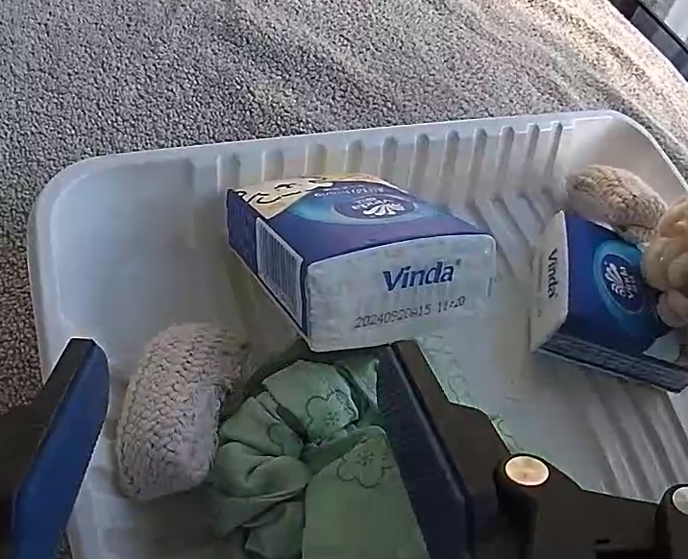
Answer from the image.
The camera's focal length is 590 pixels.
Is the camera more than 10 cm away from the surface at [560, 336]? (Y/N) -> Y
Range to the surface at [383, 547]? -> 11.6 cm
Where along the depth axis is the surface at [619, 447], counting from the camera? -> 19.9 cm
